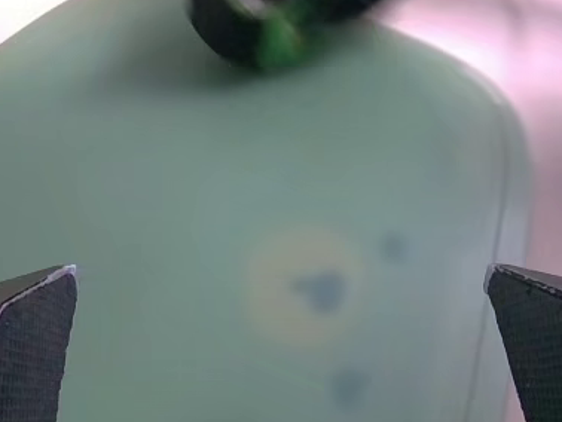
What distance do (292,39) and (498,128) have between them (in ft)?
0.297

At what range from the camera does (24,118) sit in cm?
20.6

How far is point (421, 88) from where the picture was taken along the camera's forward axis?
0.252 meters

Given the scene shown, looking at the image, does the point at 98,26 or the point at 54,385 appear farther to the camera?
the point at 98,26

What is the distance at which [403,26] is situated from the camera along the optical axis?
29.1 cm

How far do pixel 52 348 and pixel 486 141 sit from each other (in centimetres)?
19.5

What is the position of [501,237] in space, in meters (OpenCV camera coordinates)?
(0.074, 0.009, 0.205)

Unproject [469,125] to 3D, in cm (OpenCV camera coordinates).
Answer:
(7.4, -3.4, 24.2)

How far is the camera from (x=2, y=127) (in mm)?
201

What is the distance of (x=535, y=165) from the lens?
0.235 meters

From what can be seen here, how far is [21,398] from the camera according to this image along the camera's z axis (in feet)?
0.239

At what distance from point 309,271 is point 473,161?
0.087m

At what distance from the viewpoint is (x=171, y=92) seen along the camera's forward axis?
226 millimetres

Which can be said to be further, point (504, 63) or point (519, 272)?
point (504, 63)

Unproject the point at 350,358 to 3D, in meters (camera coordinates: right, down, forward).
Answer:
(0.019, 0.041, 0.161)

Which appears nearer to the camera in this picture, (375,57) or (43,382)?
(43,382)

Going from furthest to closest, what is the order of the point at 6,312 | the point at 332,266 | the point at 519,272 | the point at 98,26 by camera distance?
1. the point at 98,26
2. the point at 332,266
3. the point at 519,272
4. the point at 6,312

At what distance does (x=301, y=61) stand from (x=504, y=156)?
0.090 m

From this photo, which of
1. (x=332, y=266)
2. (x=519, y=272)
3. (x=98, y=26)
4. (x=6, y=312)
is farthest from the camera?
(x=98, y=26)

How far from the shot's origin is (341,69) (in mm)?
253

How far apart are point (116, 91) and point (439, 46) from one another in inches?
6.00

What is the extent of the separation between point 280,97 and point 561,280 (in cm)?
15.8

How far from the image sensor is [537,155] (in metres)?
0.240
